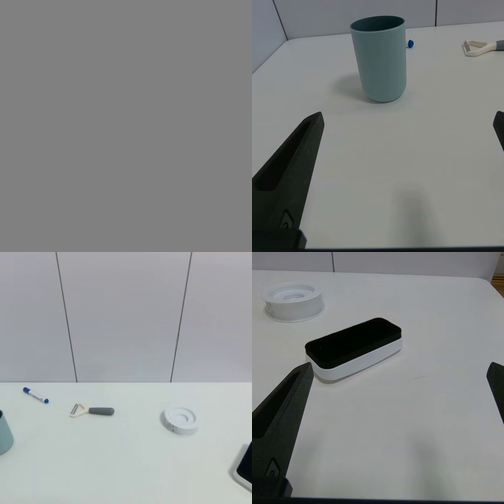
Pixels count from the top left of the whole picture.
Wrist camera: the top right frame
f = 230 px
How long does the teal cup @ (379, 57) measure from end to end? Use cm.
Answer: 12.2 centimeters
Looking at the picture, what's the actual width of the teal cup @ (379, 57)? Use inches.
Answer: 2.6 inches
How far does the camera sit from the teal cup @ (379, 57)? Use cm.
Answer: 28.5 centimeters
